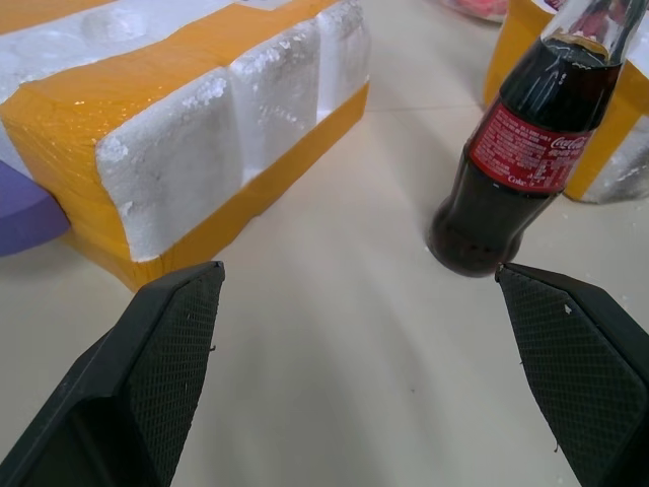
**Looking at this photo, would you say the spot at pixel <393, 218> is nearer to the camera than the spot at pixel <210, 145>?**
No.

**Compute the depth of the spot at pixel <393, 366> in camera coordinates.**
20.5 cm.

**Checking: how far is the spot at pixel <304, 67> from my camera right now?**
24.6 cm.

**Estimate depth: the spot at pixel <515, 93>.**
18.0 cm.

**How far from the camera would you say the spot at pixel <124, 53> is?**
19.0 cm.

